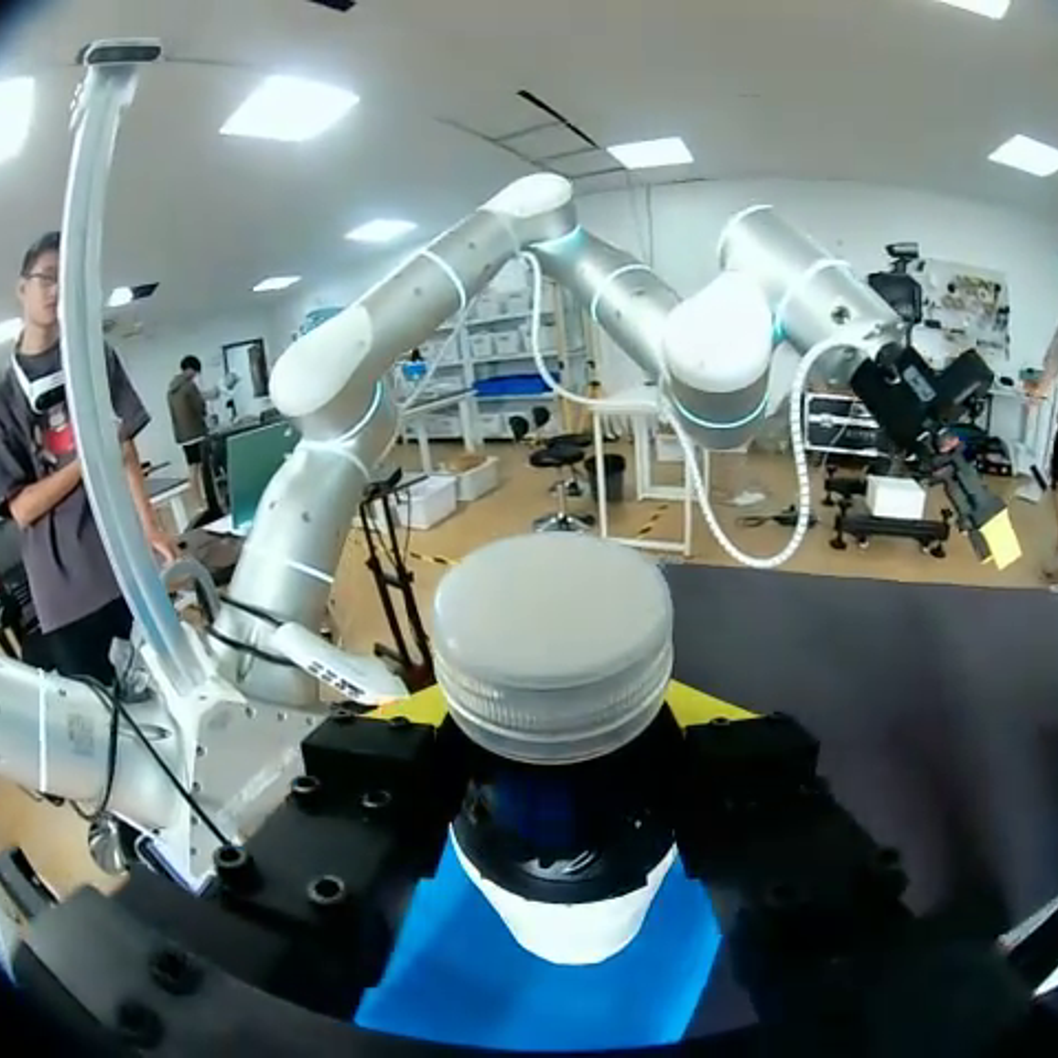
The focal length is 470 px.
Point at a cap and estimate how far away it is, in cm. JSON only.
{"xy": [554, 622], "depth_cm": 7.6}
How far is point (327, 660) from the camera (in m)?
0.402
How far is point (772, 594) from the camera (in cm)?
55.4
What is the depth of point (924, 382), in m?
0.270
